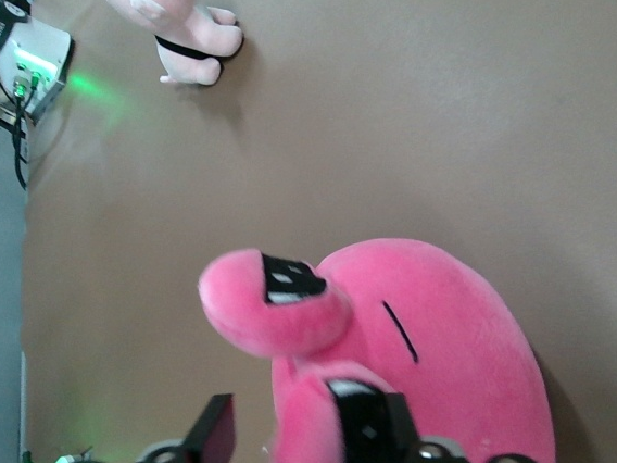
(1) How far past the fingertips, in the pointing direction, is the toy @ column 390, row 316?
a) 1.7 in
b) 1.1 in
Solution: a
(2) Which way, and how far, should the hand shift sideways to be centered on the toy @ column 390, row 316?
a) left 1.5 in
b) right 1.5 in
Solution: b
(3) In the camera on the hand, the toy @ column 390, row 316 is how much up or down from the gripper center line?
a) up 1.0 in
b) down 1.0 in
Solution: a
